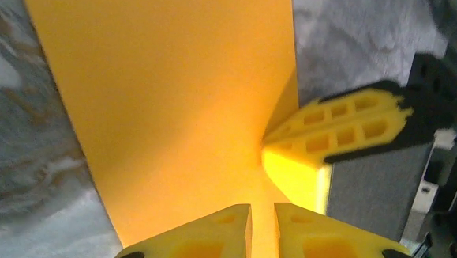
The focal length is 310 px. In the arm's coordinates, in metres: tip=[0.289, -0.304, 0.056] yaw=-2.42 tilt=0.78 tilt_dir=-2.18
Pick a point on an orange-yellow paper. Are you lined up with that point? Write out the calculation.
Orange-yellow paper: pixel (160, 10)
Going straight down, the gripper lands at: (188, 170)
Gap right in the picture: about -0.007 m
Gap up in the picture: about 0.061 m
Picture right, in the arm's axes = (cos(yaw), sin(yaw)) = (cos(-2.42), sin(-2.42)) = (-0.751, -0.661)
Picture up, in the arm's axes = (-sin(yaw), cos(yaw)) = (0.661, -0.751)
Move = gap right * picture right + gap up * picture up = -0.007 * (-0.751, -0.661) + 0.061 * (0.661, -0.751) = (0.046, -0.041) m
New position = tip + move = (0.289, -0.304) + (0.046, -0.041) = (0.335, -0.345) m
Length of the move = sqrt(0.046^2 + (-0.041)^2) = 0.062 m
Lined up (within 0.02 m)? 0.062 >= 0.02, so no
